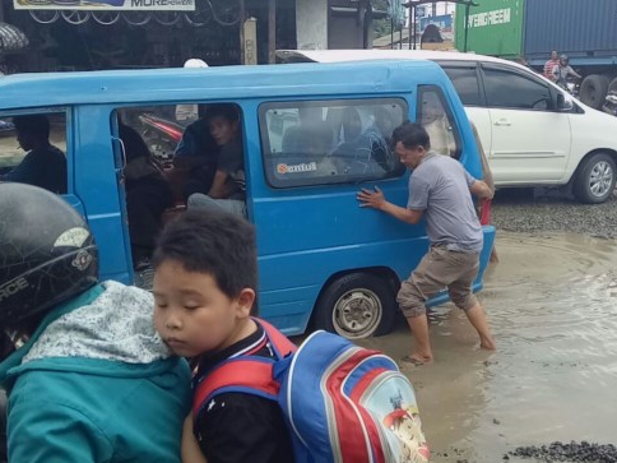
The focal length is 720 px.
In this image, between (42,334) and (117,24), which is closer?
(42,334)

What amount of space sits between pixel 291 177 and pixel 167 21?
12.4 meters

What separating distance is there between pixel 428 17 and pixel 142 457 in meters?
44.8

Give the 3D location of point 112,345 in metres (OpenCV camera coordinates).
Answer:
(-0.35, 0.20, 1.30)

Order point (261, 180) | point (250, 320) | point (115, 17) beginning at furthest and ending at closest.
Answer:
point (115, 17) > point (261, 180) > point (250, 320)

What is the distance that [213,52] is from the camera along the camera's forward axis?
17.3 metres

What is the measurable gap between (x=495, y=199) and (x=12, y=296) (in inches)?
343

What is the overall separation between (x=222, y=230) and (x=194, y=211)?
105mm

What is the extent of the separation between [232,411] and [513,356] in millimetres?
4059

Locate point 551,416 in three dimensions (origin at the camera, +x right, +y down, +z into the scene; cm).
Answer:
(141, 107, 415)

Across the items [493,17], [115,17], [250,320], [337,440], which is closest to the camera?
[337,440]

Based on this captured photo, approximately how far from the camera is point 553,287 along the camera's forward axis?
638 centimetres

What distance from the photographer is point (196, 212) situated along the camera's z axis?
4.86ft

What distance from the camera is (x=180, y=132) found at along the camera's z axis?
647cm

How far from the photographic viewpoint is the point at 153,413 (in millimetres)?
1314

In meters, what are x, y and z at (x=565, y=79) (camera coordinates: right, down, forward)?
(6.91, -4.08, 19.23)

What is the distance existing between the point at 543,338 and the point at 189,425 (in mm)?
4420

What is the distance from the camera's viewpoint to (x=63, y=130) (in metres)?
4.27

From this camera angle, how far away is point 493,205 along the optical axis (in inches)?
361

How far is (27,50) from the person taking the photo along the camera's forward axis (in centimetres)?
1644

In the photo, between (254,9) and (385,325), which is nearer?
(385,325)

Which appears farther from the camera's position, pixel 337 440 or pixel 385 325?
pixel 385 325

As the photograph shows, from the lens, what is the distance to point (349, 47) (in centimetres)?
1763
